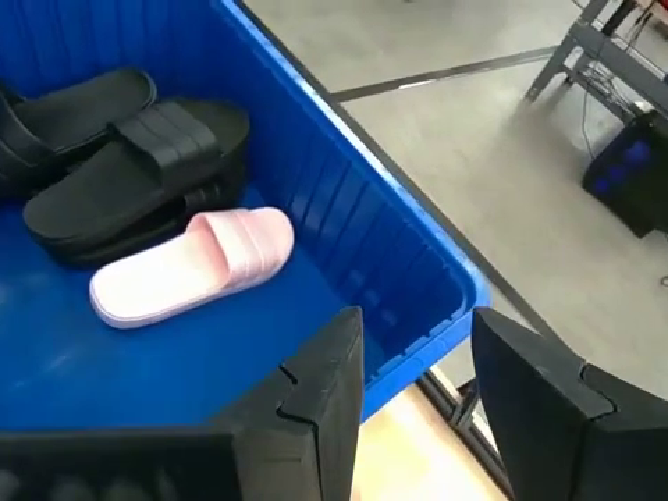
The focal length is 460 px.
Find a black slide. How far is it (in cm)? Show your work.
Pixel: (171, 150)
Opposite edges: (29, 228), (241, 110)
Size in the image = √((241 − 29)² + (228 − 110)²) = 243 px
Real size ≈ 26.1 cm
Depth = focal length × real size ÷ size in the image = 460 × 26.1 ÷ 243 = 49.4 cm
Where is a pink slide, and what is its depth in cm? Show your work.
Pixel: (230, 251)
Opposite edges: (92, 299), (289, 226)
Size in the image = √((289 − 92)² + (299 − 226)²) = 210 px
Real size ≈ 23.1 cm
Depth = focal length × real size ÷ size in the image = 460 × 23.1 ÷ 210 = 50.6 cm
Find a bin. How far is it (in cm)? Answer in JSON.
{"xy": [45, 370], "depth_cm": 44.8}
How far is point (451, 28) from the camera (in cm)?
329.1
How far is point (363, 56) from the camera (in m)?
2.684
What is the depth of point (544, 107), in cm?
306.5
